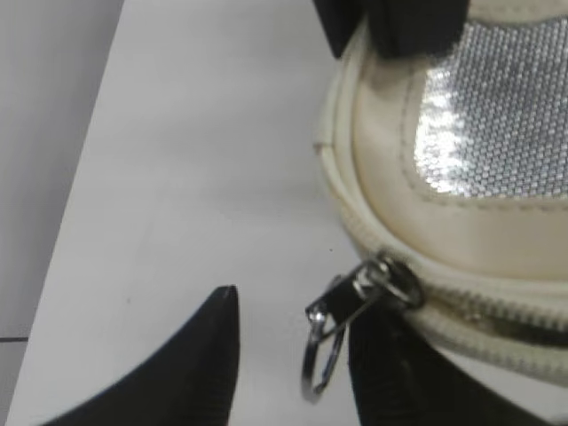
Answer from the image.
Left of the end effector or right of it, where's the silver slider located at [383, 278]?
right
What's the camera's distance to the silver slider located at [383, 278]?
approximately 8.0 centimetres
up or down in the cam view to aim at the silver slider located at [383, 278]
up
